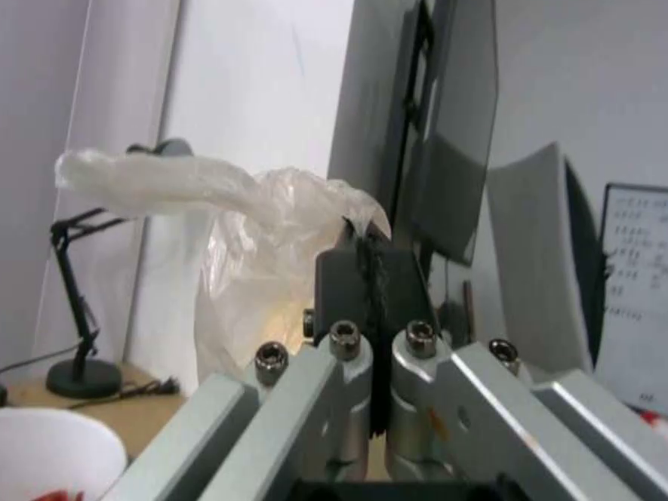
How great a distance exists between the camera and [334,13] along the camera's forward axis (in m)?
0.797

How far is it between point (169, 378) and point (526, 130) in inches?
106.05

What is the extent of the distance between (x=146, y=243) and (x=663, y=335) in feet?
8.657

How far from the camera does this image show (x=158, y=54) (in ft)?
3.232

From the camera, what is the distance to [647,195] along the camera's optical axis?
2212mm

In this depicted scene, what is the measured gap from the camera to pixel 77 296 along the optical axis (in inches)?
32.74

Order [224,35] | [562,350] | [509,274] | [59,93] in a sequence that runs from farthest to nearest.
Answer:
1. [509,274]
2. [562,350]
3. [59,93]
4. [224,35]

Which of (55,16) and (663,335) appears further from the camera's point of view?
(663,335)

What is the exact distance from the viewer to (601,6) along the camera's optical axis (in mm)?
2552

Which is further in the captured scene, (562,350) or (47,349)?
(562,350)

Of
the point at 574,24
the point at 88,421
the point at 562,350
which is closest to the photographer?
the point at 88,421

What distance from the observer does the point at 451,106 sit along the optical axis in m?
0.833

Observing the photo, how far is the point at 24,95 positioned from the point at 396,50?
1045 millimetres

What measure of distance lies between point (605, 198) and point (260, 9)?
235.0cm

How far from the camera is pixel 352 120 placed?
0.841 meters

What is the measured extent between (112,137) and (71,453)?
77.5 centimetres

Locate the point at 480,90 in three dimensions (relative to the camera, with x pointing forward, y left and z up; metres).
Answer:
(1.105, -0.439, 0.363)

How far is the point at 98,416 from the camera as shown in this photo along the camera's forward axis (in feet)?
2.373

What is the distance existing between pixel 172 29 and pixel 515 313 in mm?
1649

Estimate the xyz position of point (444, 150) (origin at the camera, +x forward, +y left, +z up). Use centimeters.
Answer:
(84.7, -25.4, 17.3)

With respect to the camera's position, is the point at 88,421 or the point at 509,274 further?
the point at 509,274

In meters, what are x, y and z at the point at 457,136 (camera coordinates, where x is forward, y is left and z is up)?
(0.941, -0.315, 0.218)

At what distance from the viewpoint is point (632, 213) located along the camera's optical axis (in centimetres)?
223.6
